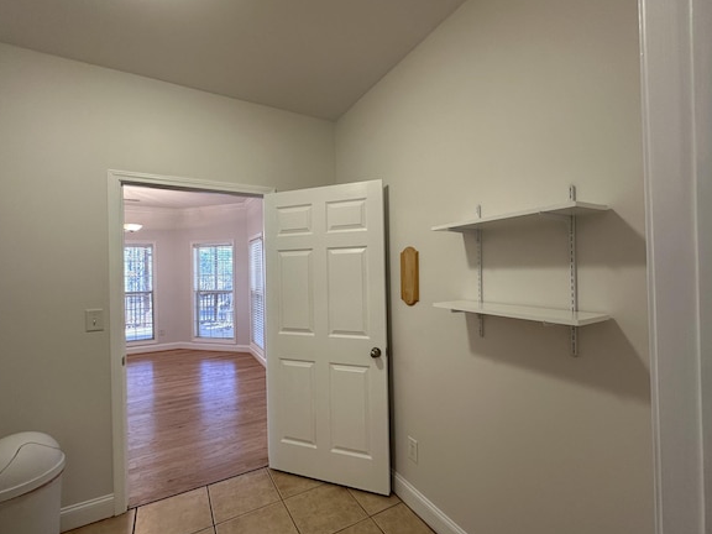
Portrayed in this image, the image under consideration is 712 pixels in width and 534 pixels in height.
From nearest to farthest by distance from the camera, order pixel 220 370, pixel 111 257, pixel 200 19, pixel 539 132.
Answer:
pixel 539 132 → pixel 200 19 → pixel 111 257 → pixel 220 370

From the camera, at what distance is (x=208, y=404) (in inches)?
148

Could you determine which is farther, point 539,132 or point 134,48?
point 134,48

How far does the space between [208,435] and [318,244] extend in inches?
83.7

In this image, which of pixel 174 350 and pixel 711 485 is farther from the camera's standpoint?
pixel 174 350

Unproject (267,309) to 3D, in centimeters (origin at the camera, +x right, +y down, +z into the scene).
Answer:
(-68, 33, 254)

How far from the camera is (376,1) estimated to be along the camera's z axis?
1627 mm

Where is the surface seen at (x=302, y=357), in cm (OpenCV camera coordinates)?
(-39, 65, 239)

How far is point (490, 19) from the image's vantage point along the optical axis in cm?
153

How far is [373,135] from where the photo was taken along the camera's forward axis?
2.38 m

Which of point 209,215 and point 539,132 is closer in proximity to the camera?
point 539,132

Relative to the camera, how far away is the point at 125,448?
79.9 inches

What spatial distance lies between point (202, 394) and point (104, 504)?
218 centimetres

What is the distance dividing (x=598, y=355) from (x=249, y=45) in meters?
2.24

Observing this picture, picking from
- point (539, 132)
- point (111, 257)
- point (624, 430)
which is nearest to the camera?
point (624, 430)

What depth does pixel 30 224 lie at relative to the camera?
6.04ft

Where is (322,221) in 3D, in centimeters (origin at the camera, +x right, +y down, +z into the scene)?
(-24, -31, 233)

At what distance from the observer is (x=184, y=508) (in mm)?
2033

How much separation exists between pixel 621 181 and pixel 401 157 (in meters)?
1.24

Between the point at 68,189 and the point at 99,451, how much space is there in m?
1.57

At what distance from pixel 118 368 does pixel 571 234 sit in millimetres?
2495

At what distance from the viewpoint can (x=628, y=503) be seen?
1088 mm

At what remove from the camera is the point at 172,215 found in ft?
21.6
